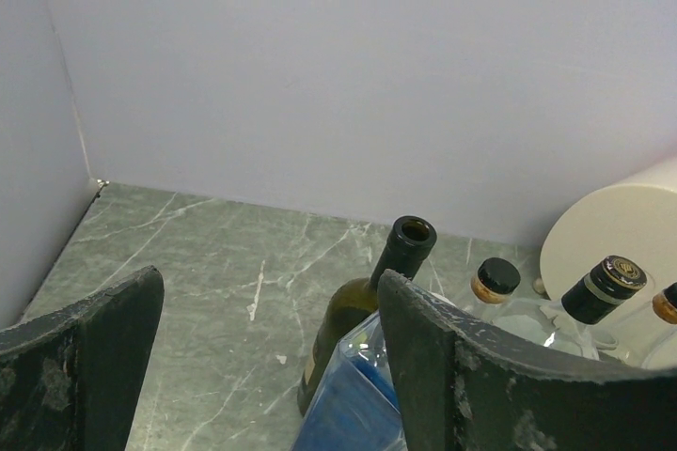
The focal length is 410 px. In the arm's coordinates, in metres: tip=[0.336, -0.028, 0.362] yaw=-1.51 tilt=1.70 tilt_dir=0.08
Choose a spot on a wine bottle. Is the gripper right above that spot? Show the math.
Wine bottle: at (412, 234)
Spot straight below the gripper: below the picture
Gap right in the picture: about 0.100 m
Gap up in the picture: about 0.100 m
Picture right, in the arm's axes = (cos(yaw), sin(yaw)) = (cos(-1.51), sin(-1.51)) = (0.061, -0.998)
Picture up, in the arm's axes = (-sin(yaw), cos(yaw)) = (0.998, 0.061)
Move = gap right * picture right + gap up * picture up = 0.100 * (0.061, -0.998) + 0.100 * (0.998, 0.061) = (0.106, -0.094) m
Goal = tip + move = (0.336, -0.028) + (0.106, -0.094) = (0.442, -0.122) m
Length of the move = sqrt(0.106^2 + (-0.094)^2) = 0.142 m
Lined up (within 0.02 m)? 0.142 >= 0.02, so no
